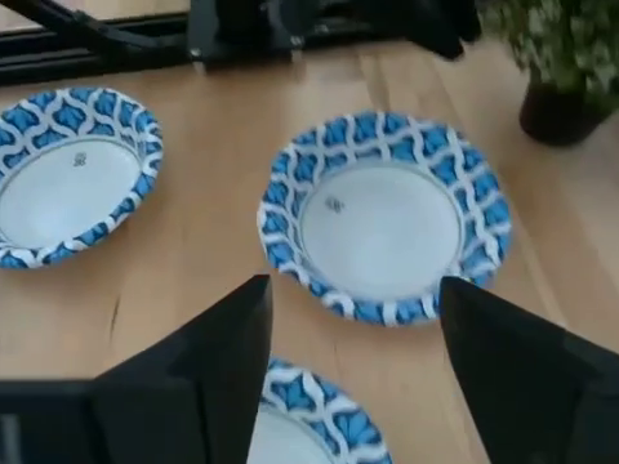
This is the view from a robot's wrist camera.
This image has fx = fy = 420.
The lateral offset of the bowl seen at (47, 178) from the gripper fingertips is 25.7 cm left.
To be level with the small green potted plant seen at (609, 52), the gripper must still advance 19.2 cm.
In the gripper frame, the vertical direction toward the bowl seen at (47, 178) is down.
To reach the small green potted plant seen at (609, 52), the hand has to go right.
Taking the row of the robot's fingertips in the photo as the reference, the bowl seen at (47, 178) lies above it.
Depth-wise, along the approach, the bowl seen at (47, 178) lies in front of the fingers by 28.6 cm.
